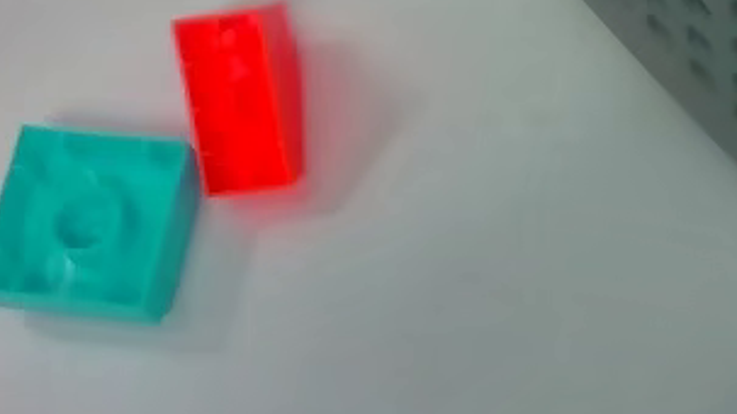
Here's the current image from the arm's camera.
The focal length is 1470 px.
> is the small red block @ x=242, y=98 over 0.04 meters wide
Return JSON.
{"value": false}
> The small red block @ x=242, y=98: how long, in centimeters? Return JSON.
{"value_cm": 3.2}
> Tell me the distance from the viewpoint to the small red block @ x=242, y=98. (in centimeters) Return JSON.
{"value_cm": 25.3}
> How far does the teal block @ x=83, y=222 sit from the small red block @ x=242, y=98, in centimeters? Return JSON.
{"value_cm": 3.4}
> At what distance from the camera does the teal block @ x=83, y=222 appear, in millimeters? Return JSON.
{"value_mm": 254}
